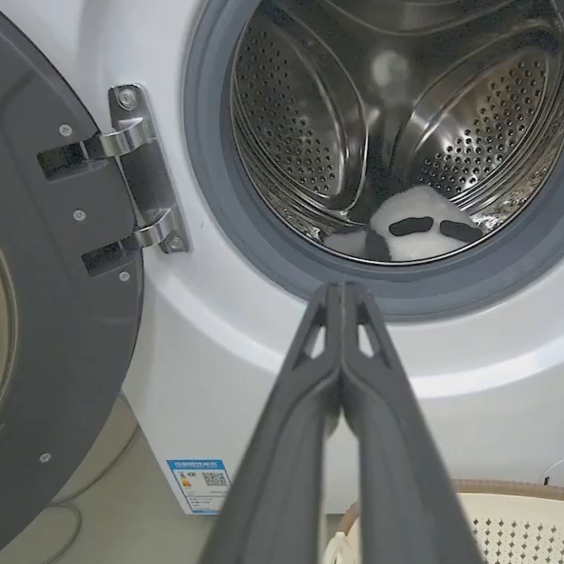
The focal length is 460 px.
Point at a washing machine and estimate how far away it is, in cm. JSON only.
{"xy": [82, 127], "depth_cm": 30.7}
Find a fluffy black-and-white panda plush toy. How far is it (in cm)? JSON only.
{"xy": [416, 230], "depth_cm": 55.3}
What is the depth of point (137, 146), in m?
0.350
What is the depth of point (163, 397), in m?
0.489
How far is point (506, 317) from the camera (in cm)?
43.4
